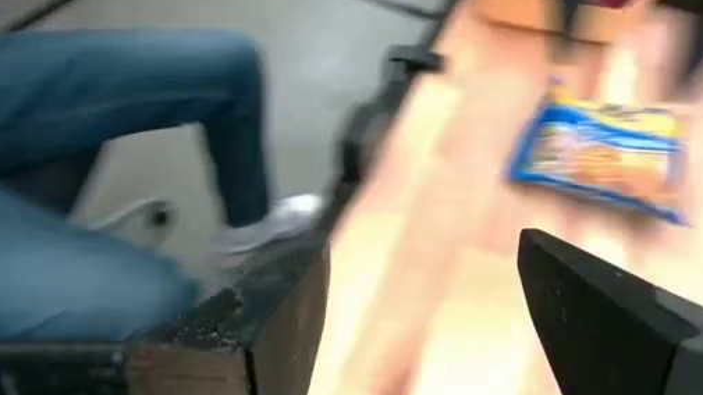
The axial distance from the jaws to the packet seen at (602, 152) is 10.2 inches.
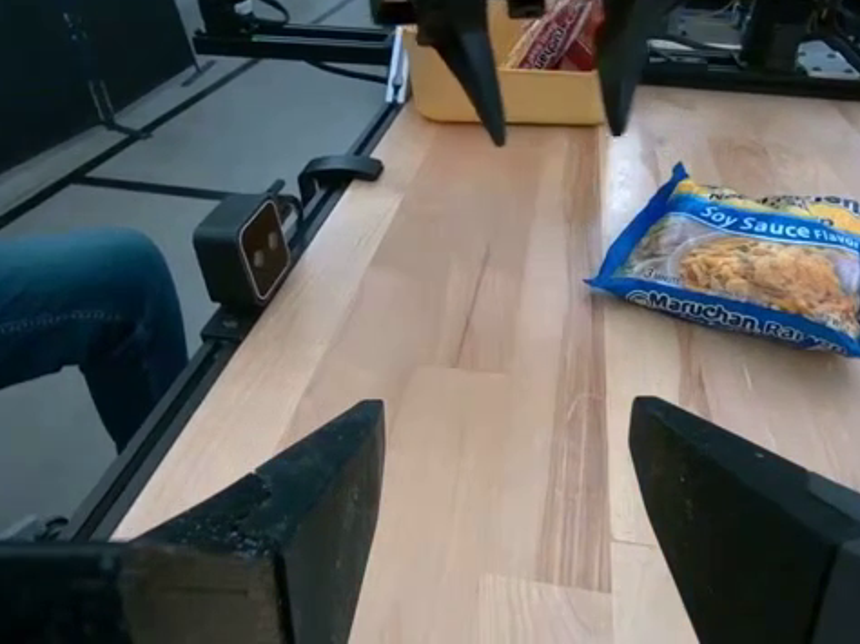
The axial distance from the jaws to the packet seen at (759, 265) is 7.3 inches.
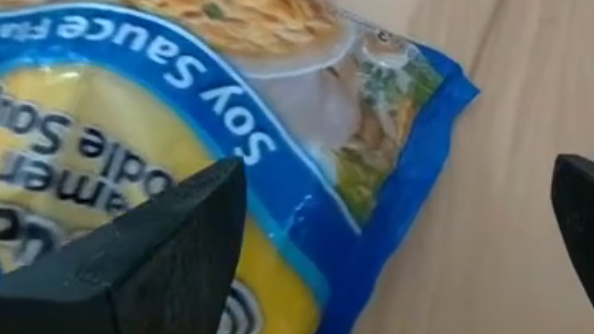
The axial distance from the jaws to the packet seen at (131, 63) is 0.5 inches.
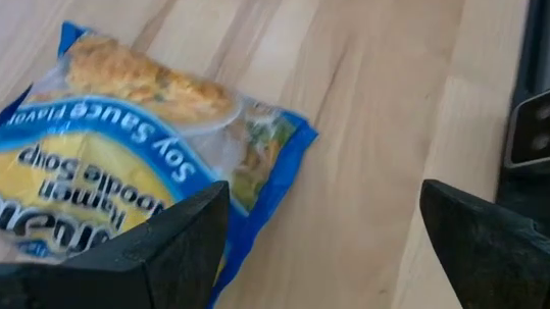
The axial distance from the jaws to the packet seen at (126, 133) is 1.1 inches.
